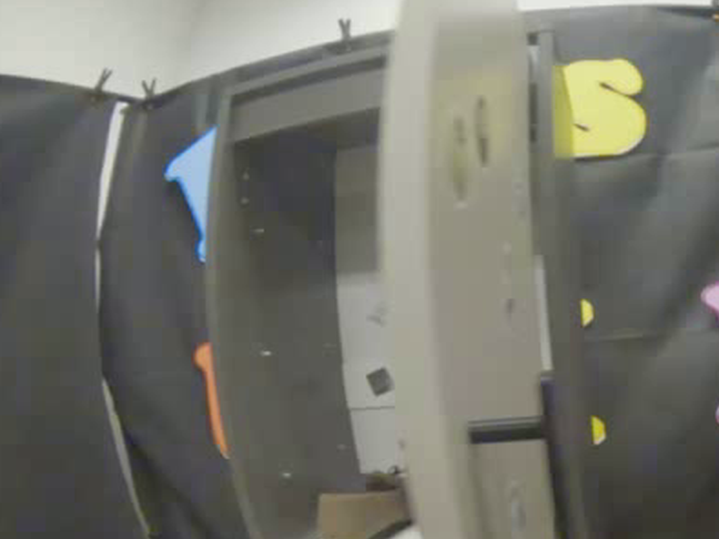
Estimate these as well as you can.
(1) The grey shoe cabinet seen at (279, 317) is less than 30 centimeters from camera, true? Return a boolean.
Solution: false
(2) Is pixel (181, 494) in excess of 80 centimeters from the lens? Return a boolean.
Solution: true
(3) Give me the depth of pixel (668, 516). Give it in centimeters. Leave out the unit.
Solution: 93
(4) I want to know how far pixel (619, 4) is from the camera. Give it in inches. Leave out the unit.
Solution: 46
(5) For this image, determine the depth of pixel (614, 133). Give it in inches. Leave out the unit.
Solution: 43
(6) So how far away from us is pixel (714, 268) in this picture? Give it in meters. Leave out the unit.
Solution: 0.96
